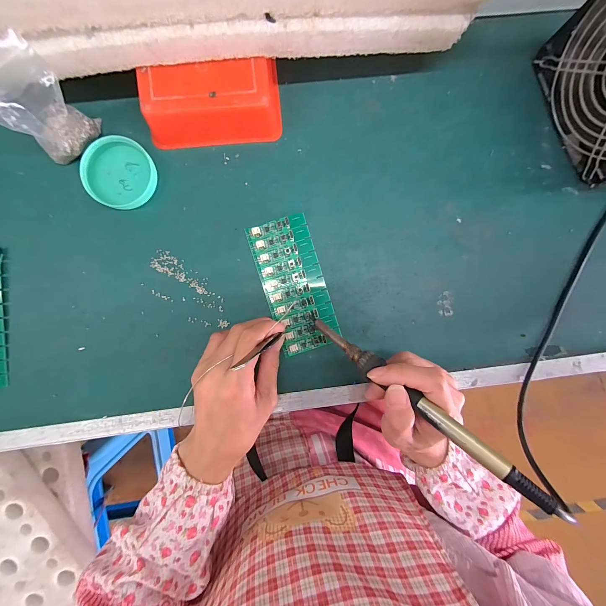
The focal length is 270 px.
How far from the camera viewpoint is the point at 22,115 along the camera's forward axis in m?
0.234

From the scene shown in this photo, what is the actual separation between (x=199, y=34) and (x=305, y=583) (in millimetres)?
418

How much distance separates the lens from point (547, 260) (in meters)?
0.296

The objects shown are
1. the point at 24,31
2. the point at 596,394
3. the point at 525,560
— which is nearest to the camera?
the point at 24,31

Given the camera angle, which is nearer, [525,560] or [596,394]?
[525,560]

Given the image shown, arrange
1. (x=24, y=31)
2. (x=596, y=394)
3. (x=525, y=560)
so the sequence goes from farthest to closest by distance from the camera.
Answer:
(x=596, y=394) → (x=525, y=560) → (x=24, y=31)

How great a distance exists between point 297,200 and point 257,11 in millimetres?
141

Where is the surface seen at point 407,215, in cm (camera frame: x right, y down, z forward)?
(11.1, -9.3, 28.8)

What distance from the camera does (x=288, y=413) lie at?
1.353ft

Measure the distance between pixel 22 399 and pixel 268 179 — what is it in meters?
0.335

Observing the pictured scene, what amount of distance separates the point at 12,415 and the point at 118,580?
190 mm

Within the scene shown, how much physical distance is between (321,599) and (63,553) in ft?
1.706

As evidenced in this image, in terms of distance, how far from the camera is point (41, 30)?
200 millimetres

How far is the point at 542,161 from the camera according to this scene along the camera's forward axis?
29.3 centimetres

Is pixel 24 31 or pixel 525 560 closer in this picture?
pixel 24 31

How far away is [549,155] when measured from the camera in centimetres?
29.2

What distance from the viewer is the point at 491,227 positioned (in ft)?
0.963

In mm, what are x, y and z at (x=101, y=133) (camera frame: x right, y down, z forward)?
(-202, -170, 274)

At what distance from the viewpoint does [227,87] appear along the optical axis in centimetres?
24.1

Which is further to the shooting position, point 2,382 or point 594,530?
point 594,530

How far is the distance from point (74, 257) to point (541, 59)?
0.513m

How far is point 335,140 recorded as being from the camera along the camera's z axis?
285 millimetres

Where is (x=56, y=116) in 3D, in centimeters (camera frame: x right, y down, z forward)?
(-22.0, -16.6, 24.4)
